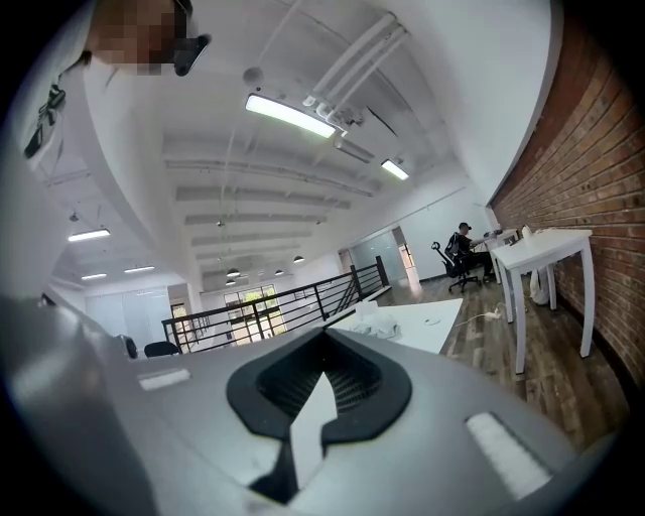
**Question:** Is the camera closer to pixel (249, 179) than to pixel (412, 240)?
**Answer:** Yes.

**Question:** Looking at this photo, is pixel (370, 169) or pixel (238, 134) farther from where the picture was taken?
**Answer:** pixel (370, 169)

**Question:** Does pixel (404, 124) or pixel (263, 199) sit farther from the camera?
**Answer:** pixel (263, 199)

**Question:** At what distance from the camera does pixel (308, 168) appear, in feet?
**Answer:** 10.0

